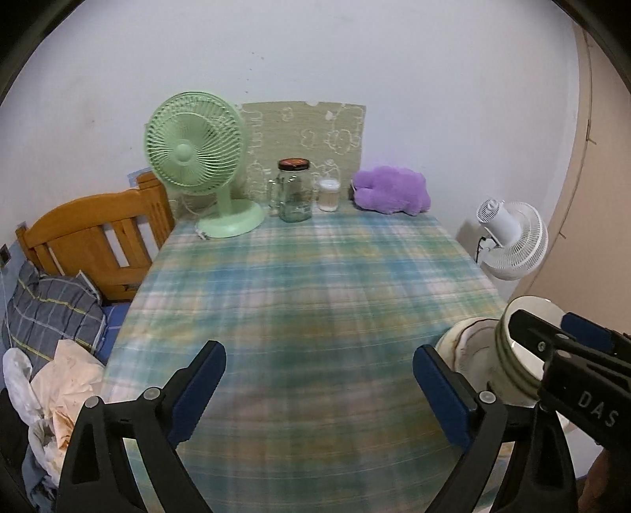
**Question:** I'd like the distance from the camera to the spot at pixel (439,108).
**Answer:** The depth is 51.3 cm.

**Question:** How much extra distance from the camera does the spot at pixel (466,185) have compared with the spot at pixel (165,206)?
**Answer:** The spot at pixel (466,185) is farther by 11.0 cm.

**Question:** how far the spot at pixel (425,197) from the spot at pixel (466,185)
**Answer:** Straight line: 24.5 cm.

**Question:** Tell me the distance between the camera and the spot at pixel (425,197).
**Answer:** Maybe 61.1 cm.

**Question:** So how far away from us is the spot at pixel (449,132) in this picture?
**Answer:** Looks like 56.2 cm.

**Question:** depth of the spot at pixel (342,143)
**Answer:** About 57.8 cm.

